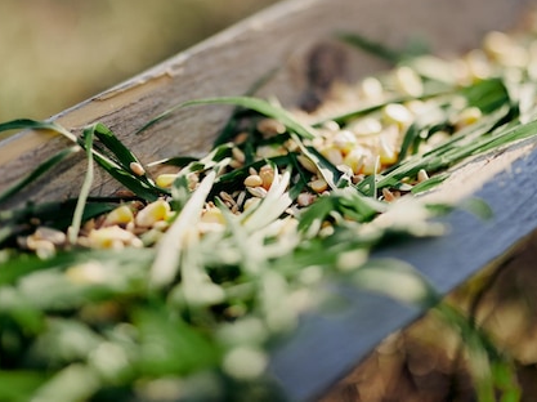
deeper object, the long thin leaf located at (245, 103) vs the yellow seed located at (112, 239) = the long thin leaf
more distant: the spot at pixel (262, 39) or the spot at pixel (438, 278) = the spot at pixel (262, 39)
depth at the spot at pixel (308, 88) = 37.8 cm
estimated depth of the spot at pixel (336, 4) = 39.7 cm
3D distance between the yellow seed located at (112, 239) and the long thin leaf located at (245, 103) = 5.9 cm
